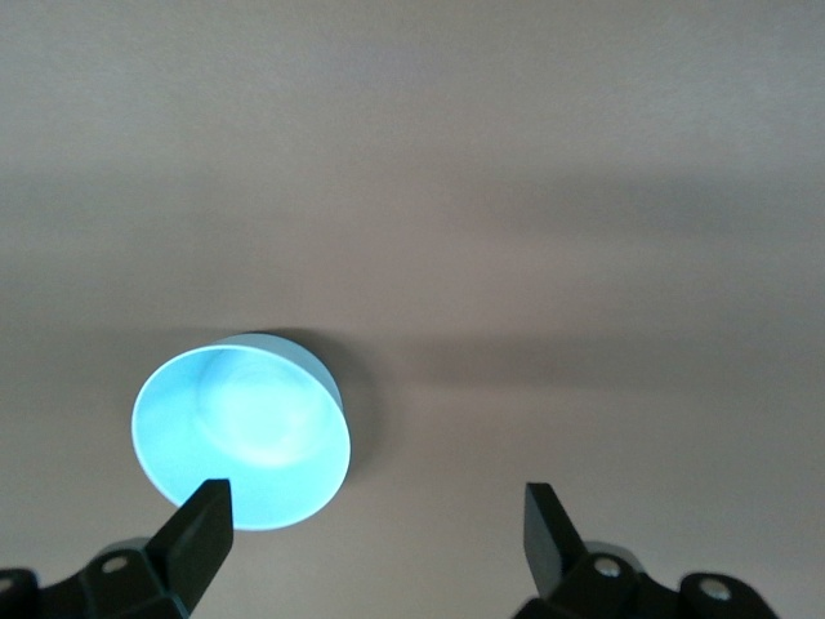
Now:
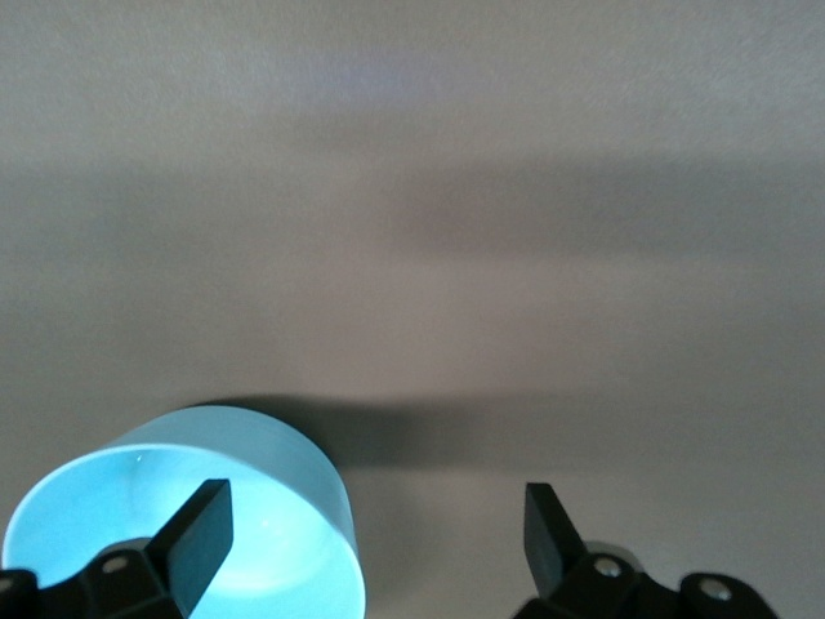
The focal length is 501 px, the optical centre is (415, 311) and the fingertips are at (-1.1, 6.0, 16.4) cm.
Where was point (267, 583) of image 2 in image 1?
[288, 458]
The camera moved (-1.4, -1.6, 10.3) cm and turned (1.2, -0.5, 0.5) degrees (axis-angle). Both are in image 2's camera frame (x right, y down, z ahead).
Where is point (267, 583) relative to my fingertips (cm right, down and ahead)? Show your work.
Same point in image 1: (288, 458)
Lens distortion: small
Corrected for the turn = (288, 458) rotated by (-1.2, 0.5, -0.5) degrees = (293, 470)
Shift in y = 470 - 583 = -113 px
Pixels from centre = 470 - 311 = 159 px
Depth = (focal length * move down - pixels from centre * move ahead) / shift = (501 * (-1.6) - 159 * 10.3) / (-113) = (-801.6 - 1637.7) / (-113) = -2439.3 / (-113) = 21.6 cm
Right of the camera ≈ -6.5 cm
Down from the camera ≈ 11.9 cm
From the fingertips = (right, down, depth) - fingertips = (-6.5, 11.9, 21.6) - (-1.1, 6.0, 16.4) = (-5.4, 5.9, 5.2) cm
Would the fingertips close on that exact spot? no
